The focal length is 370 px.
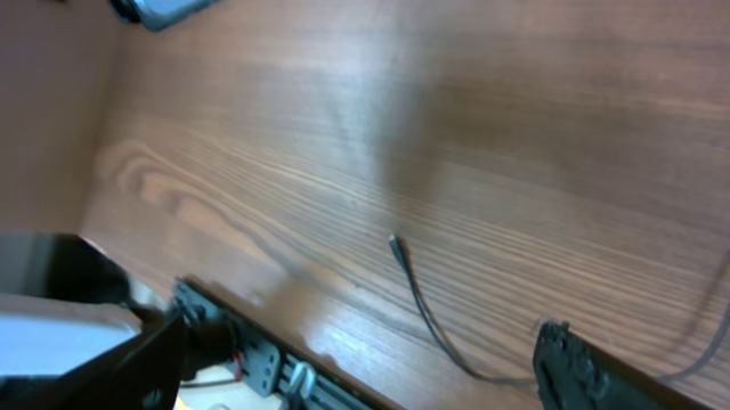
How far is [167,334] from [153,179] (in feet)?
2.236

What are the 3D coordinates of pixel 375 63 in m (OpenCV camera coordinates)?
(0.018, -0.172, 0.450)

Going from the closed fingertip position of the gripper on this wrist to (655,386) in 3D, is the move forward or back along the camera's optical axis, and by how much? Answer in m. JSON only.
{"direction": "back", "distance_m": 0.032}

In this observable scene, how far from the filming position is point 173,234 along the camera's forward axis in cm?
62.5

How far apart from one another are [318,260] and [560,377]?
39.5 centimetres

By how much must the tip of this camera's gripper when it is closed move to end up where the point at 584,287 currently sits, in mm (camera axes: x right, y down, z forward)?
(193, 37, 221)

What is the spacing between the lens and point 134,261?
26.85 inches

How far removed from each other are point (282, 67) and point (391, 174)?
0.247 meters

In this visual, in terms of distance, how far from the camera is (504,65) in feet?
1.215

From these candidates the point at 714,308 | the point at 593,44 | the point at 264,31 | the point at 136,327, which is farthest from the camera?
the point at 264,31

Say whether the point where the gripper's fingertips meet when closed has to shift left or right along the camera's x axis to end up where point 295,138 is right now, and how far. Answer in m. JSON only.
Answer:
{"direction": "left", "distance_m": 0.088}

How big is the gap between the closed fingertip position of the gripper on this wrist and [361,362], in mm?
358

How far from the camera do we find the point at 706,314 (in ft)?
0.902

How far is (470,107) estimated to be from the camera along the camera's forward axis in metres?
0.383

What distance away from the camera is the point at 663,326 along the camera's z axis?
0.942 feet

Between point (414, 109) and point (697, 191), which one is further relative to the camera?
point (414, 109)

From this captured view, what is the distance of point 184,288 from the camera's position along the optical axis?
567mm

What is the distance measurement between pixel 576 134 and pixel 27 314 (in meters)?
0.488

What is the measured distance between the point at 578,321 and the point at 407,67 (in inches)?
12.27

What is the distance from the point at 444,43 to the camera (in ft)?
1.332

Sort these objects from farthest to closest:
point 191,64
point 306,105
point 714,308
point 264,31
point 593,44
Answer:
point 191,64, point 264,31, point 306,105, point 593,44, point 714,308

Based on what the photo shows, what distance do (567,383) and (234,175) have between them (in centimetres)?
54.2

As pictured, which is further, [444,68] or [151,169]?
[151,169]

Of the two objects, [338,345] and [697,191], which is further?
[338,345]

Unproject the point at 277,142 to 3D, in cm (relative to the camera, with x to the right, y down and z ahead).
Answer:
(-11.7, -8.6, 52.0)

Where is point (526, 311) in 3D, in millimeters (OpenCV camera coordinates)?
(152, 99, 338)

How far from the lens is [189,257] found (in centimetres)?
59.7
